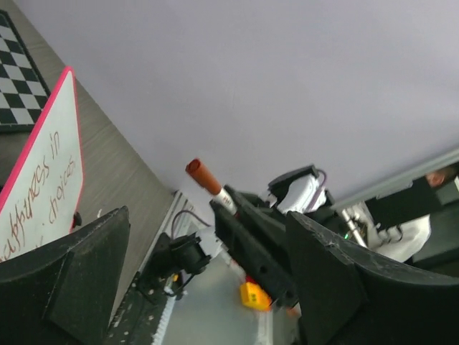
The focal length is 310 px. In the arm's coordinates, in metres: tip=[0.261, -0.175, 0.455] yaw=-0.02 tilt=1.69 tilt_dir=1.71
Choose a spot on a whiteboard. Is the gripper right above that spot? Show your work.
Whiteboard: pixel (39, 183)
Spot straight below the gripper: left of the picture
Error right in the picture: about -0.019 m, after correcting for the viewing angle (in raw pixels, the point is right of the landing spot)
Error up in the picture: about 0.188 m
Picture right, in the arm's axes = (cos(yaw), sin(yaw)) = (cos(-0.02), sin(-0.02)) = (1.000, -0.020)
Picture up, in the arm's axes = (-sin(yaw), cos(yaw)) = (0.020, 1.000)
Move = error right * picture right + error up * picture up = -0.019 * (1.000, -0.020) + 0.188 * (0.020, 1.000) = (-0.015, 0.188) m
New position = tip + move = (0.261, -0.175) + (-0.015, 0.188) = (0.246, 0.013) m
Distance to move = sqrt((-0.015)^2 + 0.188^2) = 0.189 m
Lined up (within 0.02 m)? 0.189 >= 0.02, so no
